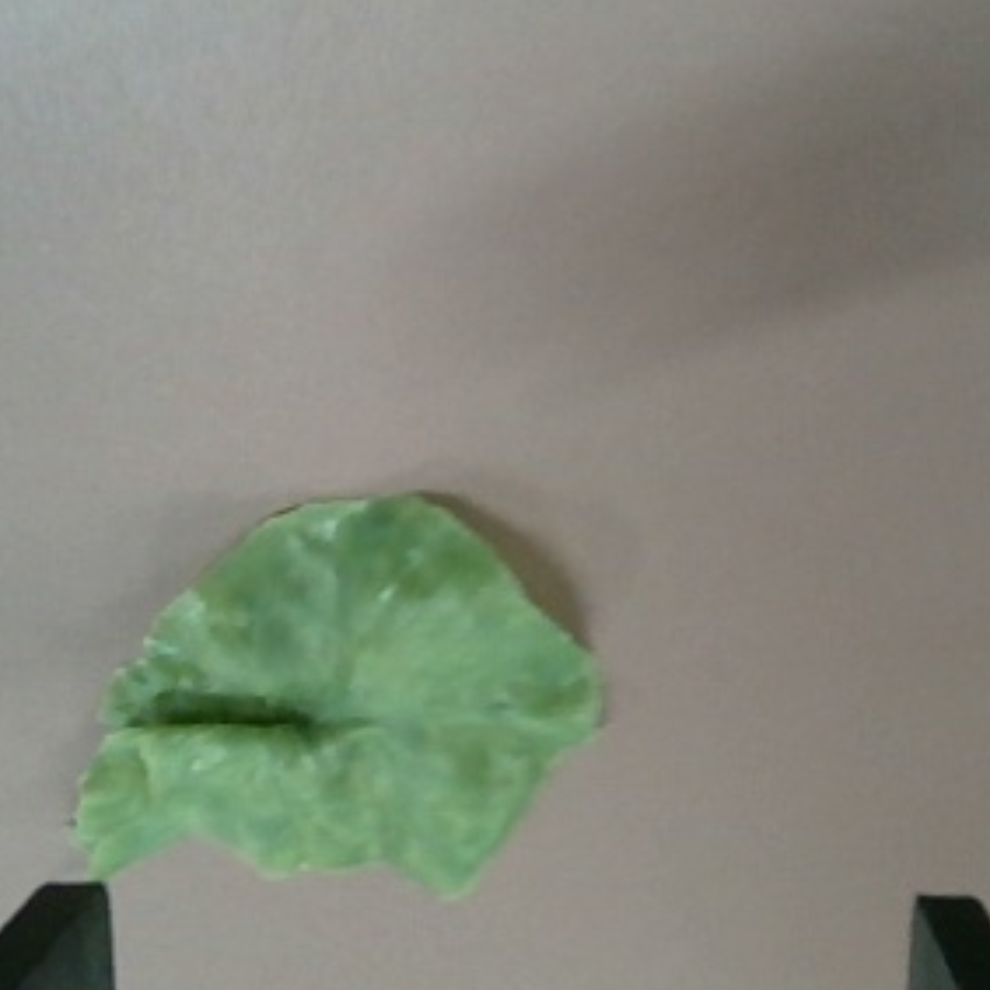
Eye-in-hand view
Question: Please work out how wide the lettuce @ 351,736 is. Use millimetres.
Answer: 117 mm.

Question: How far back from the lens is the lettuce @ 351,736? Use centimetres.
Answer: 32.5 cm.

